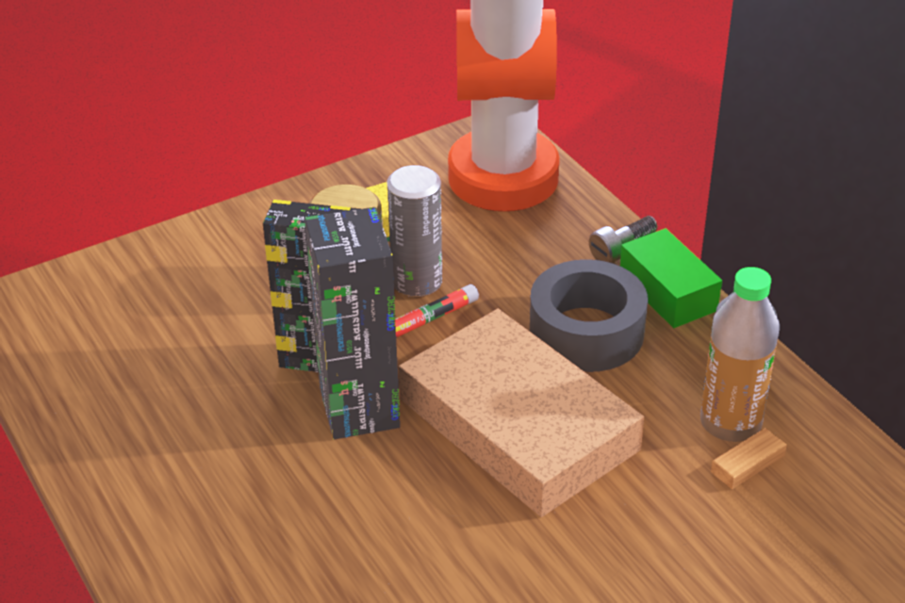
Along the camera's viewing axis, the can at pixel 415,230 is 5.0 feet out.
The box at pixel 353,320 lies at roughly 4.4 feet from the camera.
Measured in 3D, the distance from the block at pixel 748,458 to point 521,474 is 0.7 feet.
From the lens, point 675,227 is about 8.9 feet away.
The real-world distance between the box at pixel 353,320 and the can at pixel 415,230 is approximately 0.7 feet.
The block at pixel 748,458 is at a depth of 4.5 feet.
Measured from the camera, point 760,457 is 4.5 feet away.
